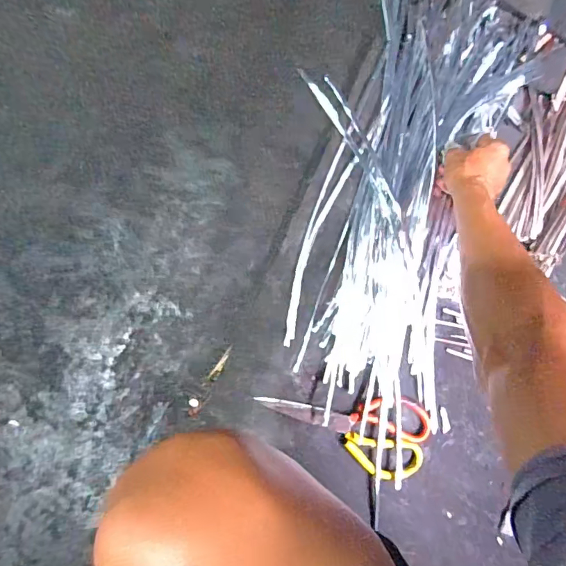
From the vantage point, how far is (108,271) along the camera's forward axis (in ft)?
1.961

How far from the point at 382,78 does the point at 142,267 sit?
0.396 meters

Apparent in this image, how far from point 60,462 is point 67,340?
0.489ft

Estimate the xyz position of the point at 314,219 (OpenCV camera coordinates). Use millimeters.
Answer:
(46, -81, 592)

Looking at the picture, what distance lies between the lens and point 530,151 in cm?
61.2

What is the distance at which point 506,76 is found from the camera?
2.019 feet

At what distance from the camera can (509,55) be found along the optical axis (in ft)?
2.018

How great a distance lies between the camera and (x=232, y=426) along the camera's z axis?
57.7 centimetres

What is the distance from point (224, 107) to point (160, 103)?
79 millimetres

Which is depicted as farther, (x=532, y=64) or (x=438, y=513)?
(x=532, y=64)

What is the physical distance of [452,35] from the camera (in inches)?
23.46

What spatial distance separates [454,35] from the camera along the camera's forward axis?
23.47 inches

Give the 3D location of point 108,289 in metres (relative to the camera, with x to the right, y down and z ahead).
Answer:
(-0.214, 0.012, 0.595)

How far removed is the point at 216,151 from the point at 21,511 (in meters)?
0.499

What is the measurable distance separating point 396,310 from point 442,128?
246 mm

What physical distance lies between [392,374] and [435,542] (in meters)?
0.229

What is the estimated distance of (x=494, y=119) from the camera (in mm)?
622

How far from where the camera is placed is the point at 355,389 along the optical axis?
0.583 m

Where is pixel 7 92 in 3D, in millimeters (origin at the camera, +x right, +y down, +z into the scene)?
(-322, -223, 606)
